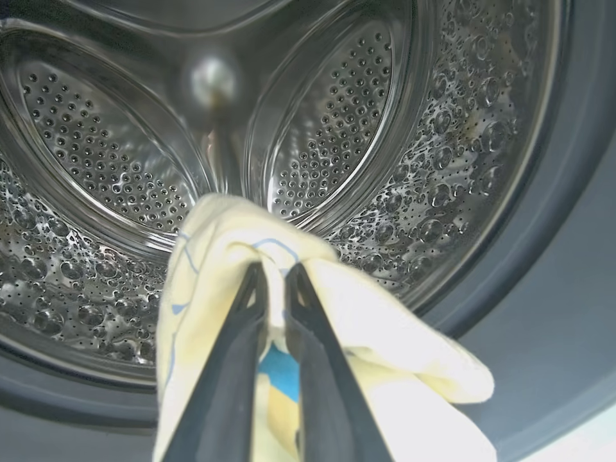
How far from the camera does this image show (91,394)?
15.8 cm

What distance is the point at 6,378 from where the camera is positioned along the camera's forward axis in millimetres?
133

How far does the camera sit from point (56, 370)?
6.14 inches

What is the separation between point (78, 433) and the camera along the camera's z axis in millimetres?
142

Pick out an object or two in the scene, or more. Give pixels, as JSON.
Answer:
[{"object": "pale-yellow garment", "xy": [224, 237]}]

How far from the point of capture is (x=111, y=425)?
0.506 feet

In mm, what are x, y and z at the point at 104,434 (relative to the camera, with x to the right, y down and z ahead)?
(-103, 104, 149)

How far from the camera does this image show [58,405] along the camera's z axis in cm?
14.3

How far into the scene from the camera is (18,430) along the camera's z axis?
0.413 ft

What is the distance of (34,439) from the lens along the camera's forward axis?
12.9 cm
